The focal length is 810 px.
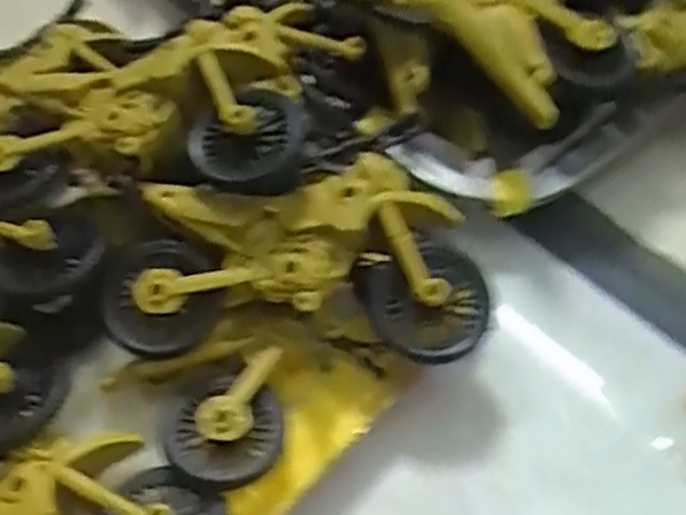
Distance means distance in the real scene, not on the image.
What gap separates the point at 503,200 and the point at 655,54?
8.1 centimetres

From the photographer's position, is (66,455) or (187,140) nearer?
(66,455)

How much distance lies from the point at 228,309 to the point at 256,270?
0.02 m

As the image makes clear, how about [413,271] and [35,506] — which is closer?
[35,506]

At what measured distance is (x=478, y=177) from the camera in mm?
295

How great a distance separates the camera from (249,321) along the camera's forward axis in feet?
0.84

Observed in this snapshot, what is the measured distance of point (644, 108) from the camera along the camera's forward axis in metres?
0.32

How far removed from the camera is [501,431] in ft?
0.86

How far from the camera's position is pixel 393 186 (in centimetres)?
25.9

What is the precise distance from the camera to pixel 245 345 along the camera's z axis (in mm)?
256

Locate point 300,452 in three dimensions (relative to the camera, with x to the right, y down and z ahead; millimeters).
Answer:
(-13, 61, 253)

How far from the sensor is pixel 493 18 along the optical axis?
0.29 m

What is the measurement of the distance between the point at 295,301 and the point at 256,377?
27 mm

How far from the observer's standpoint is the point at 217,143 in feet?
0.83

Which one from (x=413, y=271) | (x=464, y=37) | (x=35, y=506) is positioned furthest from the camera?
(x=464, y=37)

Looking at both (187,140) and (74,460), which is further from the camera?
(187,140)

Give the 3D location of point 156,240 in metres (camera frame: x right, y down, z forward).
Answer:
(-0.061, -0.005, 0.260)

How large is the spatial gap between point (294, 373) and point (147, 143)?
0.09m

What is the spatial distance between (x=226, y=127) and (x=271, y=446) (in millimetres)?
98

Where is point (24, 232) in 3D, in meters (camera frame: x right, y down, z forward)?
(-0.099, -0.008, 0.248)

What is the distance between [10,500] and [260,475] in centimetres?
7.0

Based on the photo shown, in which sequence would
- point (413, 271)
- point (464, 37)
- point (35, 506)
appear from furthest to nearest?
point (464, 37) > point (413, 271) > point (35, 506)

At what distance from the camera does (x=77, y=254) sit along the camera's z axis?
0.26m
